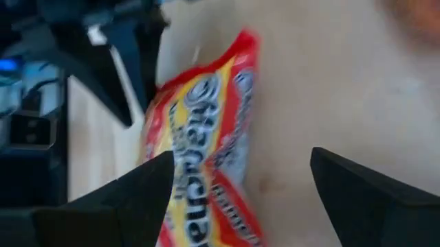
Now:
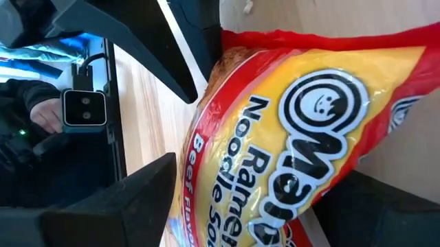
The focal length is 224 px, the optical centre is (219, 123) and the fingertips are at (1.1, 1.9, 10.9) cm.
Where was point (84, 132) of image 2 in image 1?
[26, 153]
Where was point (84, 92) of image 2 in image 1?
[31, 116]
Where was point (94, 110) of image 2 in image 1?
[40, 133]
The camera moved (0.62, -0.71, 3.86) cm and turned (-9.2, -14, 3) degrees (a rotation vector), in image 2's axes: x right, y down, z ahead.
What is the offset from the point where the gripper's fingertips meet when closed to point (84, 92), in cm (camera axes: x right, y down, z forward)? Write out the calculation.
In image 1: (31, 116)
Lens distortion: small, but the point shifts too little to triangulate reliably
Depth ≈ 25.7 cm
Right of the camera = (x - centre x) * depth / focal length = (84 - 219) * 25.7 / 224 = -15.5 cm
Down from the camera = (y - centre y) * depth / focal length = (92 - 123) * 25.7 / 224 = -3.6 cm
Offset = (right, down, depth) - fingertips = (-15.5, -3.6, 25.7) - (1.1, 1.9, 10.9) = (-16.6, -5.5, 14.8) cm
Would closing now pinch that exact spot? no
